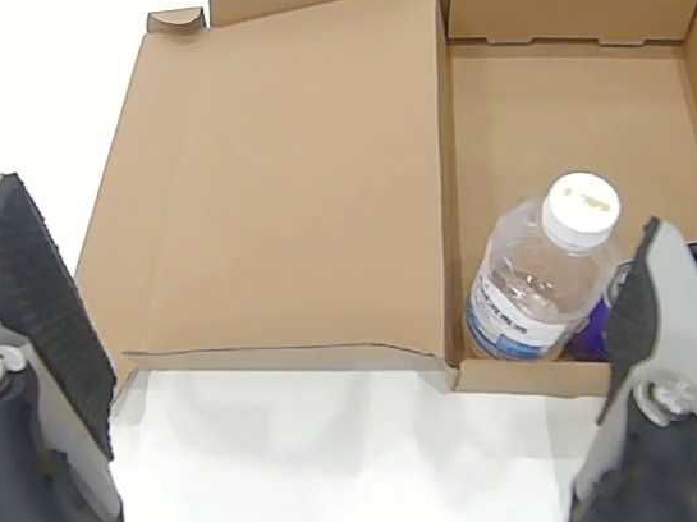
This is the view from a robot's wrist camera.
- the bottle at pixel (549, 259) z distance from camera (centimetres): 28.6
- the white cap at pixel (583, 207) grasp width (centimetres): 3.0
- distance from camera to the white cap at pixel (583, 207) (centimetres): 26.1
